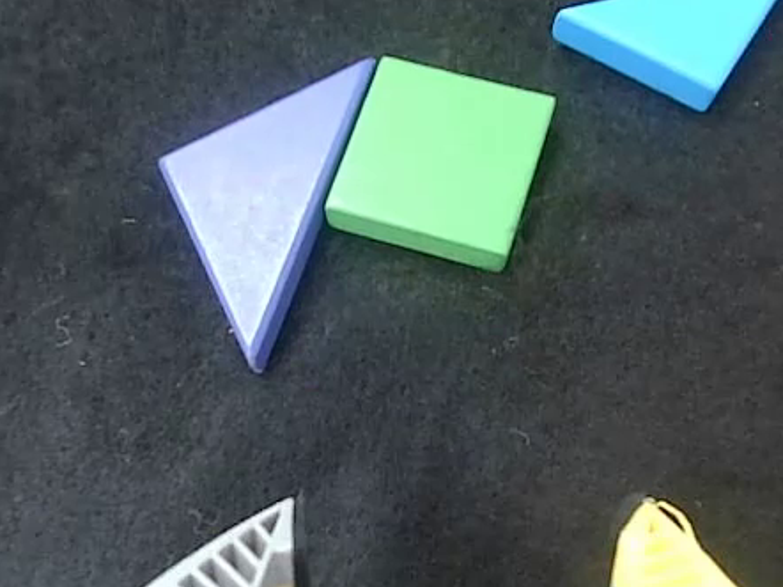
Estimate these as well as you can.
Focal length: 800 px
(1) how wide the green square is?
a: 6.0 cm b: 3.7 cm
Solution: b: 3.7 cm
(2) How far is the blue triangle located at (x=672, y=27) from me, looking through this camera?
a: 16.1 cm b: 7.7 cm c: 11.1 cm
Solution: a: 16.1 cm
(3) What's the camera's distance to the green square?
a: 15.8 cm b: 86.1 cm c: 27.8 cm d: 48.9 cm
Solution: a: 15.8 cm
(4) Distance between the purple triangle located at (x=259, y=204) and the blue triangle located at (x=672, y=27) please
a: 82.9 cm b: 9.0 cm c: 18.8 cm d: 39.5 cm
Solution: b: 9.0 cm
